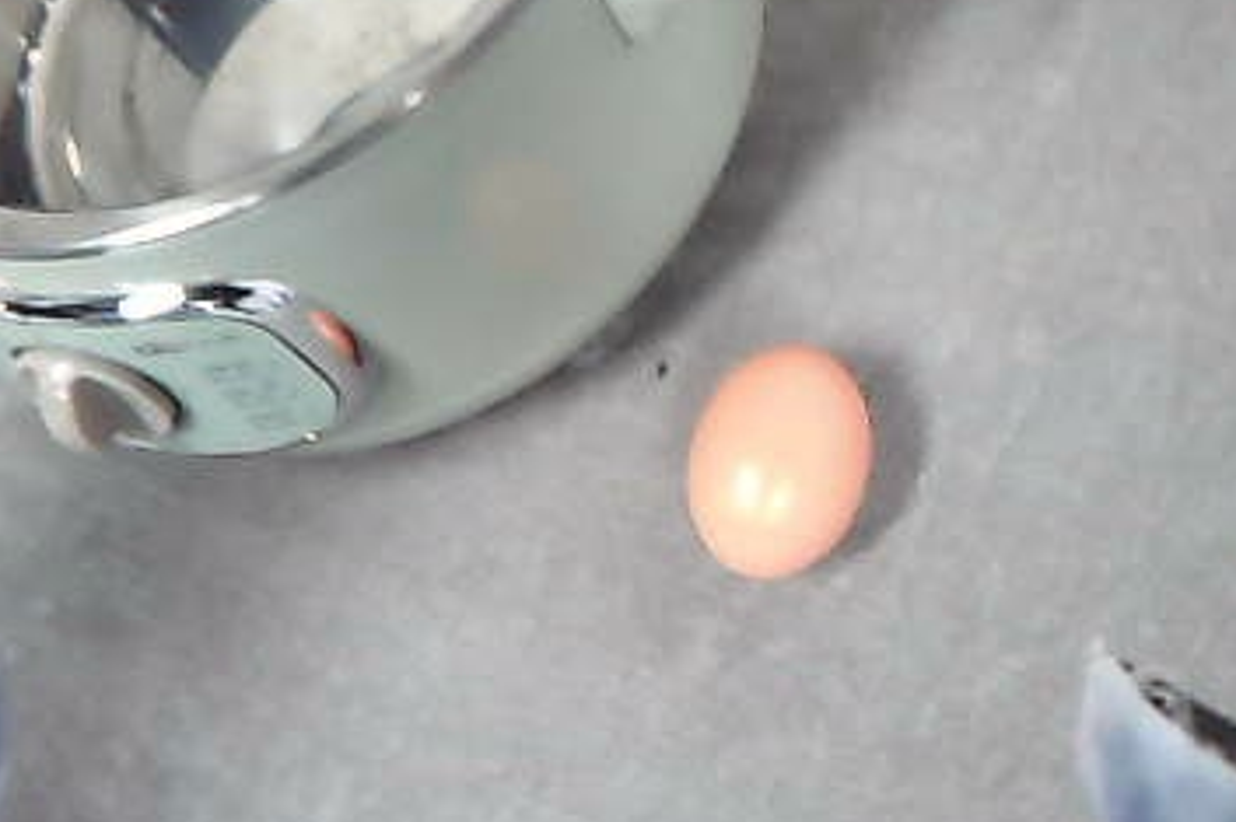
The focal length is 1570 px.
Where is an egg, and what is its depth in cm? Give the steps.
Position in the image: (779, 445)
Endpoints: (779, 348), (779, 575)
Size in the image = 575 - 348 = 227 px
Actual size ≈ 5.4 cm
Depth = focal length * actual size / size in the image = 1570 * 5.4 / 227 = 37.3 cm
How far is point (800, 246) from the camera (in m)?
0.425
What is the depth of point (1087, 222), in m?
0.401
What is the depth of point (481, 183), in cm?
34.0
